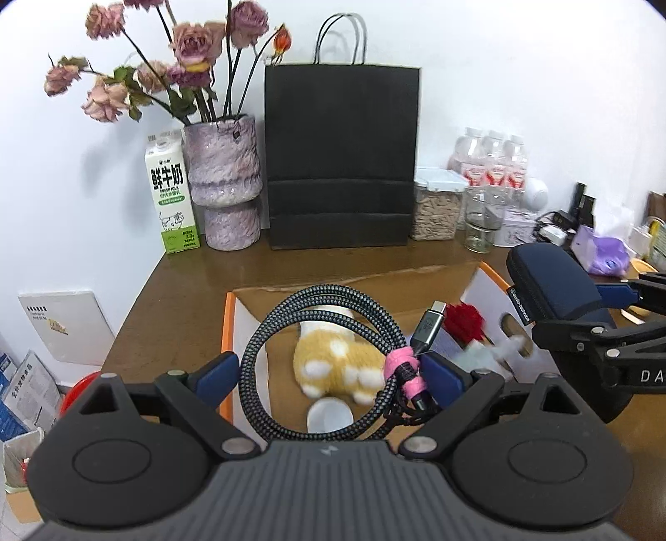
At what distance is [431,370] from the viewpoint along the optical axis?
12.3 cm

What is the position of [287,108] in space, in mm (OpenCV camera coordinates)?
(-69, -269, 439)

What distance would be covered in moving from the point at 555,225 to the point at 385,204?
0.511 meters

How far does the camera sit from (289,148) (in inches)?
18.64

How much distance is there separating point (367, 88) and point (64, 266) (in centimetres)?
89.8

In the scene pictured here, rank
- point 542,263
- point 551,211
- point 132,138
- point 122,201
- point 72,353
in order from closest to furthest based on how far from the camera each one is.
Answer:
point 542,263 → point 132,138 → point 122,201 → point 551,211 → point 72,353

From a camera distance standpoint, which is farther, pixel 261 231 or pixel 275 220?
pixel 261 231

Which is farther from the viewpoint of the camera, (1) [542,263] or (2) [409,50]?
(2) [409,50]

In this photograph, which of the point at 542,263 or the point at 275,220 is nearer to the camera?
the point at 542,263

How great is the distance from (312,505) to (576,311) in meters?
0.183

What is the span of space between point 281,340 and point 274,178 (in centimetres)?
27.7

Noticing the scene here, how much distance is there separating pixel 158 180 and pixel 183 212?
0.079m

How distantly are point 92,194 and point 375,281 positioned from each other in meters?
0.684

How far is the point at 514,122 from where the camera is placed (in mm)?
556

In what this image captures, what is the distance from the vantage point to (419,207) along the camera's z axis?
55.0cm

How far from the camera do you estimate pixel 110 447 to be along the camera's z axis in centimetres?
4.7

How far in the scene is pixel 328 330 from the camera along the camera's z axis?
309mm

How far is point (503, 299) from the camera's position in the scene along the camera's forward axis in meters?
0.346

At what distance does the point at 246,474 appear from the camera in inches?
1.93

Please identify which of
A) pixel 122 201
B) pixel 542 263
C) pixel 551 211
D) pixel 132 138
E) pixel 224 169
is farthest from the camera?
pixel 551 211

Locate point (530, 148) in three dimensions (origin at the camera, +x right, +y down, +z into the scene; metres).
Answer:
(0.482, -0.314, 0.590)

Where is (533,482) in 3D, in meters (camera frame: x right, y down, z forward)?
(0.038, 0.039, 0.040)

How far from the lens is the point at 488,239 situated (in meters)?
0.559
